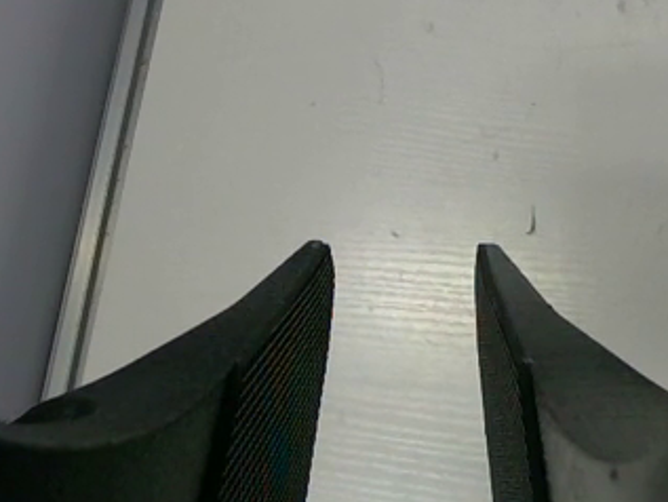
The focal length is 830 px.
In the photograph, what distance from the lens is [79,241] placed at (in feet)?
1.595

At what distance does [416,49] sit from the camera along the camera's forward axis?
1.443 ft

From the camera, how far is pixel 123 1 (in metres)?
0.517

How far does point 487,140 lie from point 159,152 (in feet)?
0.590

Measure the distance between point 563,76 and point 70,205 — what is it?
0.952 feet

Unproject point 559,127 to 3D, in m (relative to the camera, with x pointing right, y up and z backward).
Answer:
(0.117, 0.064, -0.414)

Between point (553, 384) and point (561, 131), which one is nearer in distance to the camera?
point (553, 384)

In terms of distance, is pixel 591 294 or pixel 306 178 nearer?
pixel 591 294

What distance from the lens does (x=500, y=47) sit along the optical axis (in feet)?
1.408

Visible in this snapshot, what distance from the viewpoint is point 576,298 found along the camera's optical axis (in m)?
0.397

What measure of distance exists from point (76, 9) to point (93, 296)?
0.531 ft

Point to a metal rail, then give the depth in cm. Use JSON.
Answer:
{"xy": [144, 51], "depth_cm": 48.6}

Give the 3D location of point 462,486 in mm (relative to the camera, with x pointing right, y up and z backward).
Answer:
(61, -109, -394)

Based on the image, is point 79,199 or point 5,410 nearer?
point 5,410

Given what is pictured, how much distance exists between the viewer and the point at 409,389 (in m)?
0.408

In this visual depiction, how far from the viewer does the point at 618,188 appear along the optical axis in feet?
1.316

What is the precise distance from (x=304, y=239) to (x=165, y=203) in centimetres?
8.1

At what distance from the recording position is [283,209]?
0.441m
